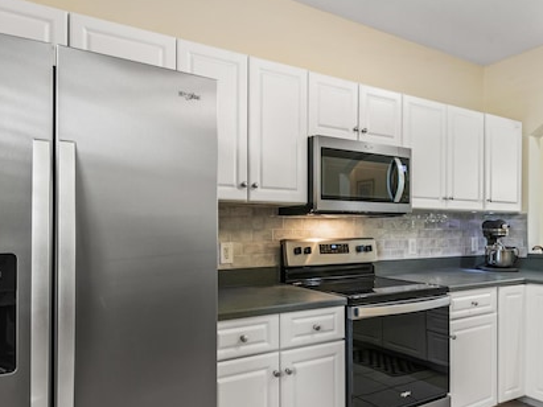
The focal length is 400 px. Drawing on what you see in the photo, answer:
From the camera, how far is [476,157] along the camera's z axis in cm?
310

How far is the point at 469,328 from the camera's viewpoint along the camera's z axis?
98.2 inches

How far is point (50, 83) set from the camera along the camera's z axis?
1.09 meters

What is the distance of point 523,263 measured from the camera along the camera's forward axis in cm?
341

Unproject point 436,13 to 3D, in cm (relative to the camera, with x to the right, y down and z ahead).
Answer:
(109, -126, 285)

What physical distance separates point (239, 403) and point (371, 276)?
145 centimetres

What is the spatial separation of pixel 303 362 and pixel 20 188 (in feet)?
4.46

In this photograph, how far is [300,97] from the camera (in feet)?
7.43

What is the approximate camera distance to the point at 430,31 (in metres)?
3.10

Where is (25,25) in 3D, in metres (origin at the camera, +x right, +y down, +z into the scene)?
(-0.95, -0.68, 1.55)

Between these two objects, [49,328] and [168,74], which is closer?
[49,328]

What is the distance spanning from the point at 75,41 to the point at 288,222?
1499 millimetres

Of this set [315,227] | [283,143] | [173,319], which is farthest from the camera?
[315,227]

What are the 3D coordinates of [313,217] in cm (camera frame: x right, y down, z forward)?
(27, 10, 264)

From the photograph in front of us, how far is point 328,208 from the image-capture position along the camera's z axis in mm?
2218

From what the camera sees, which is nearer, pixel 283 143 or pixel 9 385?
pixel 9 385

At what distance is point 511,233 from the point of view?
3510 millimetres

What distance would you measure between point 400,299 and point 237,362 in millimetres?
947

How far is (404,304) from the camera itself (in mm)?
2094

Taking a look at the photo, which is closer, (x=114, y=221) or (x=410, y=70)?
(x=114, y=221)

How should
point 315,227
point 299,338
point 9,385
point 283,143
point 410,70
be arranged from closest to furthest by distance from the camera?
point 9,385
point 299,338
point 283,143
point 315,227
point 410,70

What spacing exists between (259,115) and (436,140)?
1.42 m

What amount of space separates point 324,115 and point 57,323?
1783 mm
